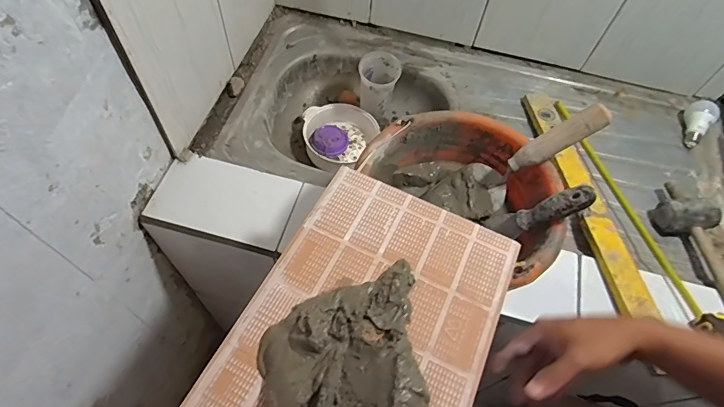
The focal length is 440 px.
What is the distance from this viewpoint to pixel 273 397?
0.417 m

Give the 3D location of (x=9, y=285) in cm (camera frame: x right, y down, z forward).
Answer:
(-44.4, 10.3, 55.3)

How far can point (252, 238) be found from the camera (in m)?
0.768

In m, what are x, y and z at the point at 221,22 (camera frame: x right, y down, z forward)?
(-0.273, -0.352, 0.852)

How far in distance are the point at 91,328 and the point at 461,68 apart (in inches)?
36.15

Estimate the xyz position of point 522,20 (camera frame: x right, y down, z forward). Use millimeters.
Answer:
(353, -405, 979)

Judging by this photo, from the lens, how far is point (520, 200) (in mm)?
685

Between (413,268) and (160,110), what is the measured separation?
50.6 cm

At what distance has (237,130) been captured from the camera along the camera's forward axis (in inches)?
36.33

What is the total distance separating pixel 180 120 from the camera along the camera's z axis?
2.623 feet

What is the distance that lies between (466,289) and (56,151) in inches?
21.29

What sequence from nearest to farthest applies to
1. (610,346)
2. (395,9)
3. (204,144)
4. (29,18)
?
(610,346), (29,18), (204,144), (395,9)

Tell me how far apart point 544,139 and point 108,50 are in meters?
0.612

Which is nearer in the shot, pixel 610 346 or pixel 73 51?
pixel 610 346

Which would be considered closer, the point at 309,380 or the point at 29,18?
the point at 309,380

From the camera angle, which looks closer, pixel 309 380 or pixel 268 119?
pixel 309 380

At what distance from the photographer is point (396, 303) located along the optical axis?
48.7cm

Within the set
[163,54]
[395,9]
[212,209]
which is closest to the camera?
[163,54]

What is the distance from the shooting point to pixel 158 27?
666 mm

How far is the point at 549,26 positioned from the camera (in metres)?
0.974

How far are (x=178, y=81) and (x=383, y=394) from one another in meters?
0.619

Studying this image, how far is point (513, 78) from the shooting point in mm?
1031

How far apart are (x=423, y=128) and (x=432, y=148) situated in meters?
0.049
